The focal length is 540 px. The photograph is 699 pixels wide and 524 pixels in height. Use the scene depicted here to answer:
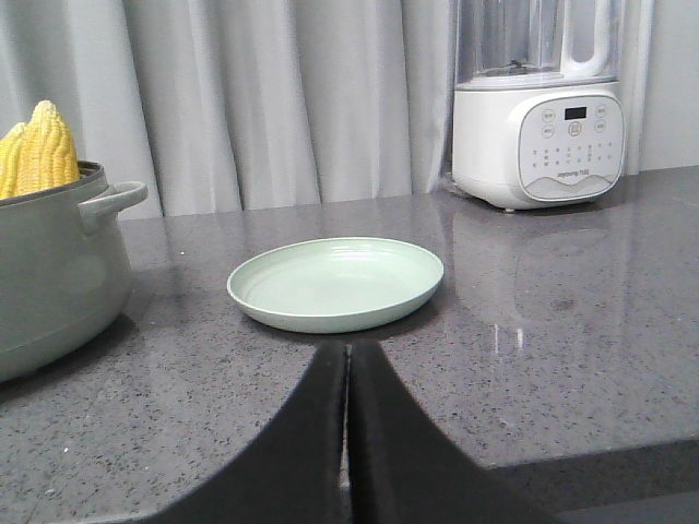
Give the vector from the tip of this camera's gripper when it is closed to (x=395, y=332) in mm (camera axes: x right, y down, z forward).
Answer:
(37, 40, 323)

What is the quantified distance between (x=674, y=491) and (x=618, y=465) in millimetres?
45

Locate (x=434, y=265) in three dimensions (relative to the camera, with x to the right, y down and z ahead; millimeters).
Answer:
(78, 18, 507)

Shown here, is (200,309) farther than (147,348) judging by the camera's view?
Yes

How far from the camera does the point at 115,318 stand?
45.9 centimetres

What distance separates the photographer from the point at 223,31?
815 millimetres

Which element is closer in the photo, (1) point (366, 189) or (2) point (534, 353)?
(2) point (534, 353)

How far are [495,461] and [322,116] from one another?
0.674m

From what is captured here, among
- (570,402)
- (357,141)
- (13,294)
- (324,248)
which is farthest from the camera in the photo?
(357,141)

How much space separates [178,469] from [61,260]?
0.607ft

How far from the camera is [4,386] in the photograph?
0.403 meters

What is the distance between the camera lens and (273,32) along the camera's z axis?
2.686 ft

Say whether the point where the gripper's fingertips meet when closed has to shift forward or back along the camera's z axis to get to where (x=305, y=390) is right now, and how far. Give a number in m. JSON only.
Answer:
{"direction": "back", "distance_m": 0.027}

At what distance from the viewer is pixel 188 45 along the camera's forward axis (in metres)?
0.812

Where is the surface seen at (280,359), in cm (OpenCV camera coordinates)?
(-5.3, 8.6, 41.5)

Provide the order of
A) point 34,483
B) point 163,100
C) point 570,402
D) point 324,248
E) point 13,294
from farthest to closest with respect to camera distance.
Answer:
point 163,100, point 324,248, point 13,294, point 570,402, point 34,483

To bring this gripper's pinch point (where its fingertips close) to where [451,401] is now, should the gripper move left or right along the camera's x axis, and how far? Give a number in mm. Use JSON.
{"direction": "right", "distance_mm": 65}

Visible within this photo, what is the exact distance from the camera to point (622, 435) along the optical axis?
312 millimetres

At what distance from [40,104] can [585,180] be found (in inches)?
25.19

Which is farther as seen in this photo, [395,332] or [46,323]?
[395,332]

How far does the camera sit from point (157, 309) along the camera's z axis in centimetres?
52.1

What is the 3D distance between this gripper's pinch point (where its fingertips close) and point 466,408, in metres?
0.245

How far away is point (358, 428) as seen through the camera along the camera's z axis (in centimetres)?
9.1

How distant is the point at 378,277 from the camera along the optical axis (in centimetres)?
54.0

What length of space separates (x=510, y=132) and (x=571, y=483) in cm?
49.4

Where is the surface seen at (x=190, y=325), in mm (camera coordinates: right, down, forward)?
(-141, 70, 482)
